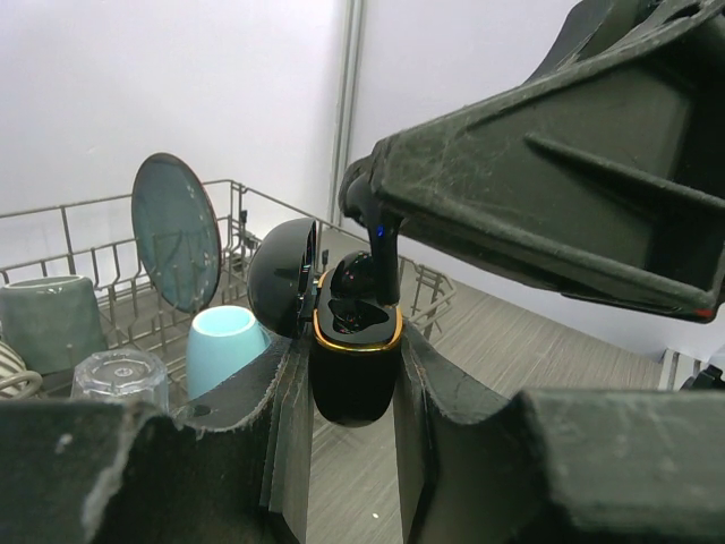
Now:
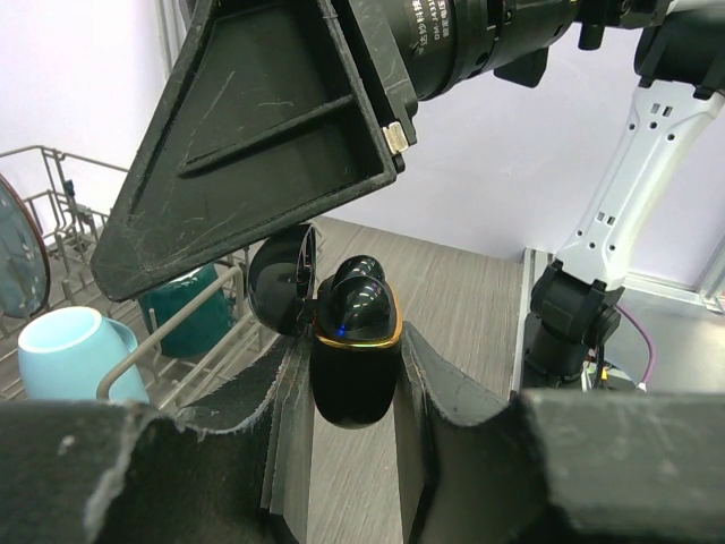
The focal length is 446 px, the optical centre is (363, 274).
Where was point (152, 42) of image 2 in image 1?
[331, 109]
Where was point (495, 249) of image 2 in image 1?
[630, 344]
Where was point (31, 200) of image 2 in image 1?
[218, 220]
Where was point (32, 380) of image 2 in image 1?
[195, 357]
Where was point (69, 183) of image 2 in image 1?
[244, 212]
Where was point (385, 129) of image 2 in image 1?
moved
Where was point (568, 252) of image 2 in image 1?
[720, 352]
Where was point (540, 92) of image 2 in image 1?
hidden
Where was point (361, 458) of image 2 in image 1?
hidden
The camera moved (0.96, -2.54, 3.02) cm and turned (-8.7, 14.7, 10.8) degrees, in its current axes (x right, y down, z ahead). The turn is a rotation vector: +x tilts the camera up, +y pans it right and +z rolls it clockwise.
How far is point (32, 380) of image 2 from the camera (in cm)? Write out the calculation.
Same point in image 1: (195, 357)
Lens distortion: small
Without the rotation = (195, 357) rotated by (8.7, -14.7, -10.8) degrees = (69, 340)
Parallax in y = 340 − 380 = -40 px
Pixels from centre = 340 − 274 = 66 px
Depth = (focal length × move down − pixels from centre × move ahead) ÷ parallax = (446 × (-2.54) − 66 × 3.02) ÷ (-40) = (-1132.84 − 199.32) ÷ (-40) = -1332.16 ÷ (-40) = 33.3 cm
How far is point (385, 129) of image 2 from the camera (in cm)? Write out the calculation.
Same point in image 1: it moved, so can't triangulate
Depth ≈ 12.3 cm
